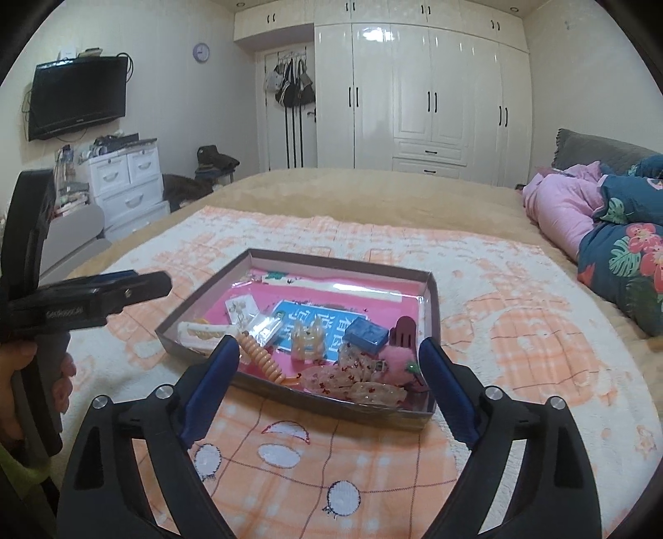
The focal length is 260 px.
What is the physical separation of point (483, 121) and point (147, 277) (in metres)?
2.87

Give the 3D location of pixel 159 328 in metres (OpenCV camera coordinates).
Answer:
(-0.198, 0.065, 0.245)

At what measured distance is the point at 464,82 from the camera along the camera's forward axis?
1.73 meters

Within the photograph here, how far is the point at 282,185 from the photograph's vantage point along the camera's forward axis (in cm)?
111.6

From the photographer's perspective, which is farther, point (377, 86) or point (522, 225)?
point (377, 86)

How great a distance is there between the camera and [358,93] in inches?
82.05

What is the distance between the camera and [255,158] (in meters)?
3.13

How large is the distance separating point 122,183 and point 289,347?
1.53 meters

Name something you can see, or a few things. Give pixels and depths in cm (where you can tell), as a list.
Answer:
- shallow box (431, 299): 31.4 cm
- small blue box (367, 336): 25.9 cm
- pink fluffy clip (396, 361): 19.4 cm
- blue printed card (324, 316)
- white wardrobe (435, 95): 190.3 cm

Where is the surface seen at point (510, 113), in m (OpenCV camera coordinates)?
(1.873, -1.645, 1.721)

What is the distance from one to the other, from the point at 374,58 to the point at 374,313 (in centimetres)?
269.5

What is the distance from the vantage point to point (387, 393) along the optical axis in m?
0.17

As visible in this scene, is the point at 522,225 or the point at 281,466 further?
the point at 522,225

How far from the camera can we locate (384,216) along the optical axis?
0.68m

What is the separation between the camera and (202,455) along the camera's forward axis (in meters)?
0.15

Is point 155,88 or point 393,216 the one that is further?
point 155,88

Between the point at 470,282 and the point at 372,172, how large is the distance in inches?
48.78

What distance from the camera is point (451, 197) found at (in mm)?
965
